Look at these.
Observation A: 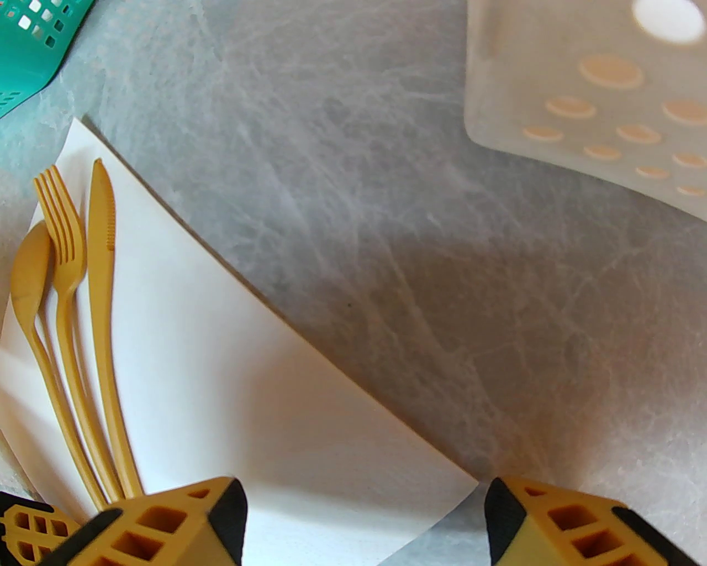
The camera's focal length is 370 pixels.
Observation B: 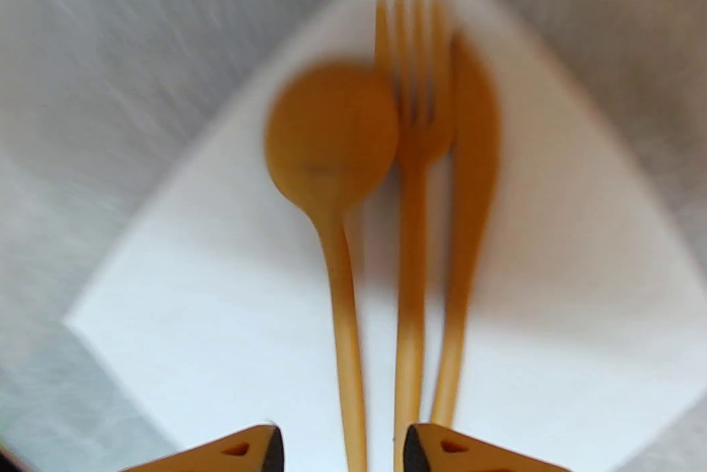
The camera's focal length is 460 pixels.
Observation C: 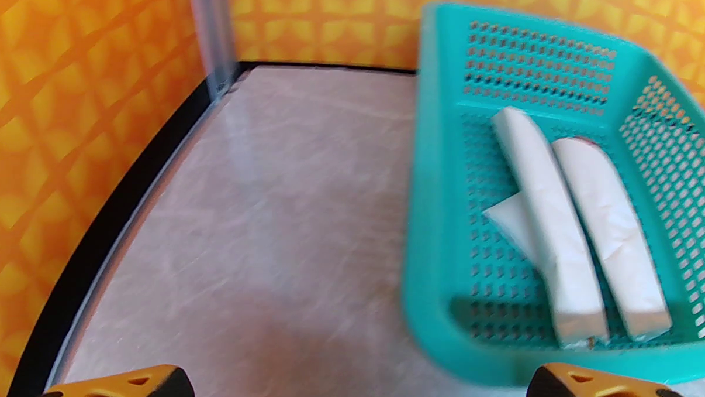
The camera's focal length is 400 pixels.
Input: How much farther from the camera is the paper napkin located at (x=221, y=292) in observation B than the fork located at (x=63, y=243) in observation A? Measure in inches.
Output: 1.8 inches.
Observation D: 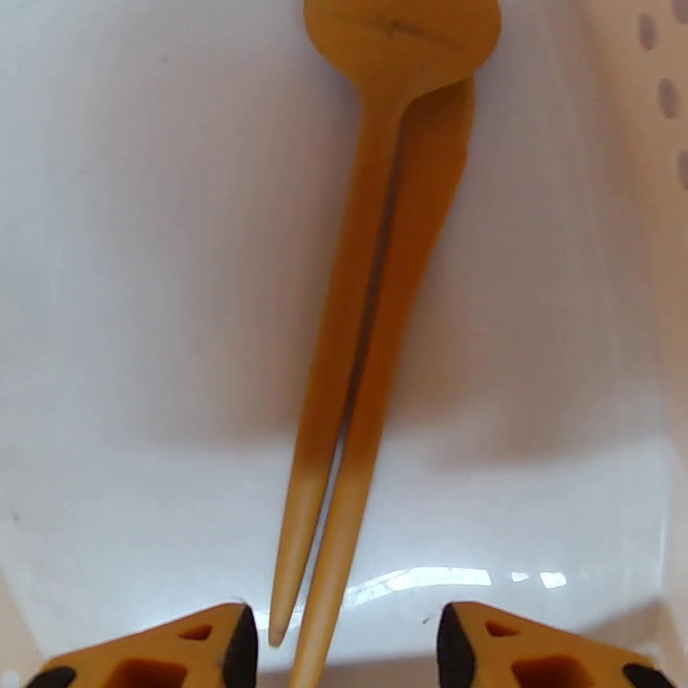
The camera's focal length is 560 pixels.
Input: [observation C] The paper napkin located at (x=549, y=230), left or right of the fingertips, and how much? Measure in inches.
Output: 5.4 inches to the right.
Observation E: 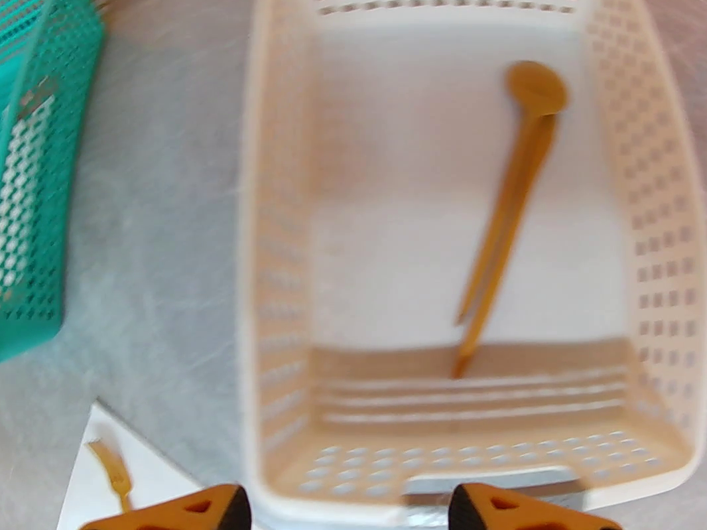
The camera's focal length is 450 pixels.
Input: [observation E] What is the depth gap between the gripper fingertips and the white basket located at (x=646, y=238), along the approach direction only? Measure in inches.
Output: 4.9 inches.
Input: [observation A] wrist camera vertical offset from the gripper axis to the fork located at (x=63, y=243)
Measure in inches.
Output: 2.2 inches up.
